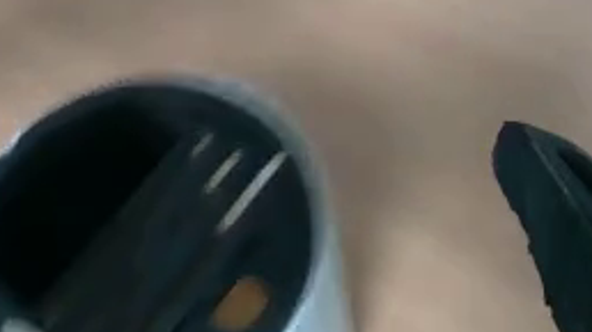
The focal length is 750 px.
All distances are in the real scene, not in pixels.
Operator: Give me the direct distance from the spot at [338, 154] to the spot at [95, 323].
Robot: 11.6 inches
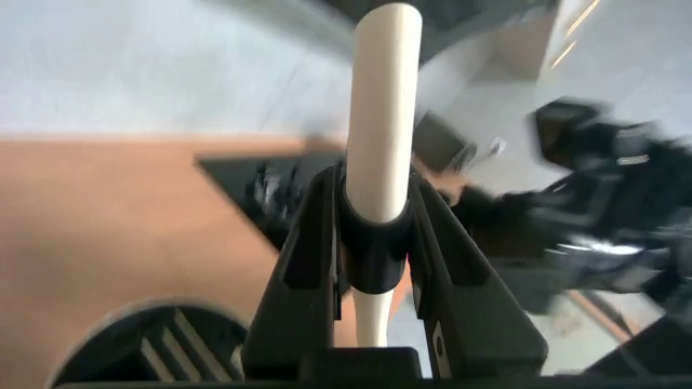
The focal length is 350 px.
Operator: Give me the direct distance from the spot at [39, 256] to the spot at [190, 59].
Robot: 17.4 inches
